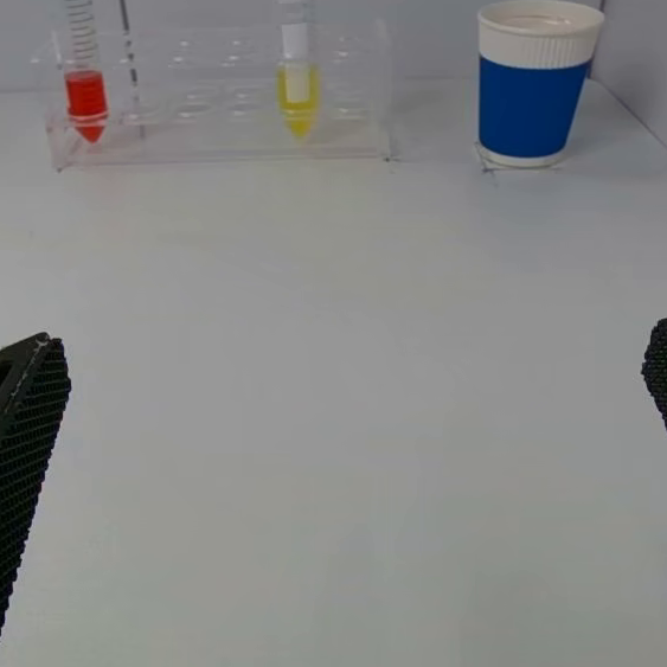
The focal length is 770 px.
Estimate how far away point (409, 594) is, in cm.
25.8
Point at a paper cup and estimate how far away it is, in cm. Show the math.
Pixel: (525, 78)
Edge pixels: (540, 0), (540, 165)
Size in the image = 165 - 0 = 165 px
True size: about 10.9 cm
Depth = focal length * true size / size in the image = 770 * 10.9 / 165 = 50.9 cm
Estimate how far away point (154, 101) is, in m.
0.602
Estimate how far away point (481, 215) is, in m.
0.469
